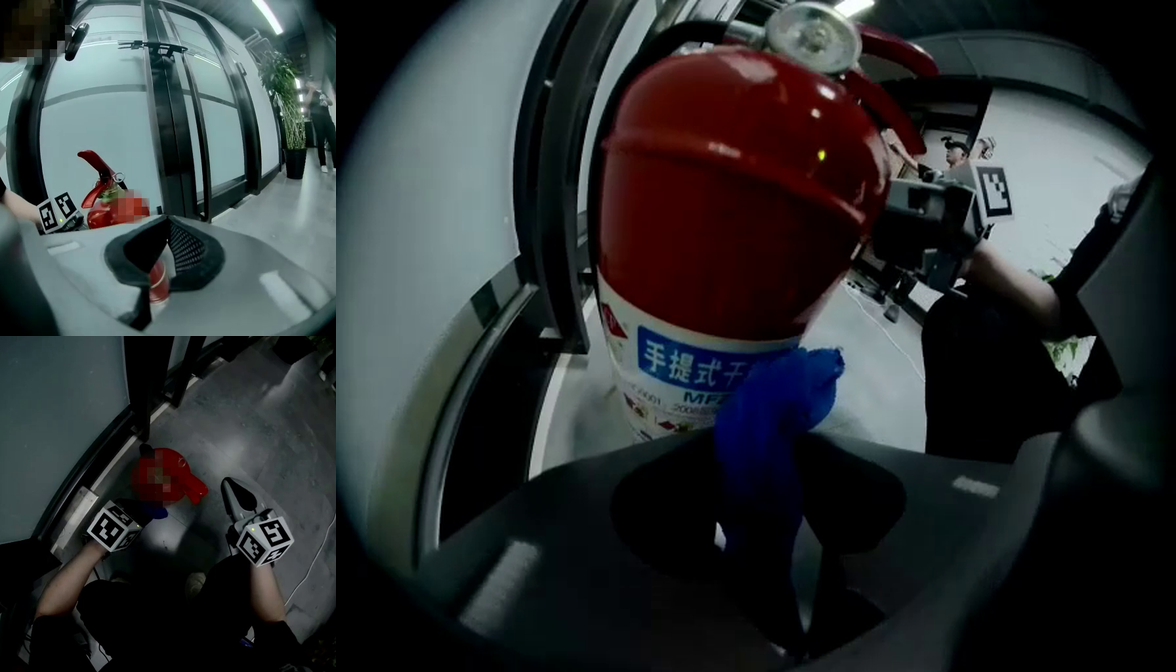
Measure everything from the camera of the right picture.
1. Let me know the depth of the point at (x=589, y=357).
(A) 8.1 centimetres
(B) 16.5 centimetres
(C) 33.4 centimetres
(C) 33.4 centimetres
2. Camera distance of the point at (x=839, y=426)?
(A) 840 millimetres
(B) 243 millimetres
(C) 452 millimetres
(C) 452 millimetres
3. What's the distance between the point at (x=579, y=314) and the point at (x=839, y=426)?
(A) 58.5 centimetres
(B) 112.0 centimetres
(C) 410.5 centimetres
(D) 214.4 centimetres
(A) 58.5 centimetres
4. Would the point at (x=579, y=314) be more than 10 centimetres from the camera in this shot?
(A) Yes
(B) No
(A) Yes
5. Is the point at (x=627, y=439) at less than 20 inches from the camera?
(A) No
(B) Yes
(B) Yes
